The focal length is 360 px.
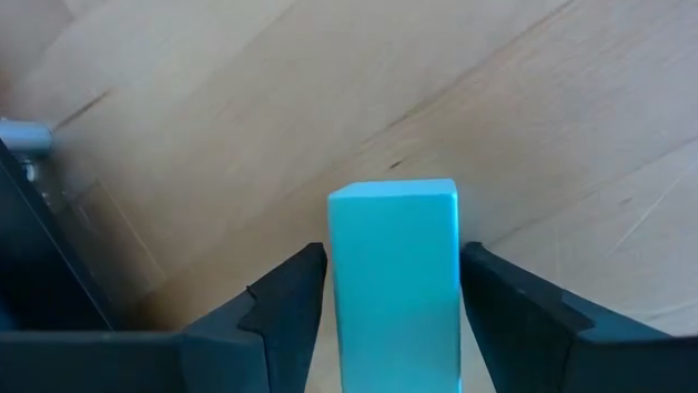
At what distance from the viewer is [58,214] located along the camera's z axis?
0.135 metres

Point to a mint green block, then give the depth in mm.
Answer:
[395, 278], 86 mm

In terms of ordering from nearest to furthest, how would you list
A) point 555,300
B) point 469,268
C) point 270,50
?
point 555,300
point 469,268
point 270,50

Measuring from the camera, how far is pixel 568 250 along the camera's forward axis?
0.106 meters

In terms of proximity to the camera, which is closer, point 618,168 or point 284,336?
point 284,336

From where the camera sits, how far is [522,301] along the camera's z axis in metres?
0.068

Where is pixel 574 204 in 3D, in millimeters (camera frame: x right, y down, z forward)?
(66, 2, 103)

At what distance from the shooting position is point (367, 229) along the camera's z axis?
8.5 centimetres

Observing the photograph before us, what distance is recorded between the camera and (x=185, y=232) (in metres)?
0.127

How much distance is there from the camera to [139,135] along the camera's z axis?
12.4 cm

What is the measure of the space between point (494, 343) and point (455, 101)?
6.5cm

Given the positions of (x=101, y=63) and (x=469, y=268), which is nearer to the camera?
(x=469, y=268)

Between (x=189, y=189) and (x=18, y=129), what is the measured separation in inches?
2.47

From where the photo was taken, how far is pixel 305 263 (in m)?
0.089

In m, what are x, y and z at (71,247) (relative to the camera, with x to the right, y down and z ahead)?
(-0.093, 0.017, 0.120)

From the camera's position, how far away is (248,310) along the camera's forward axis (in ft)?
0.214
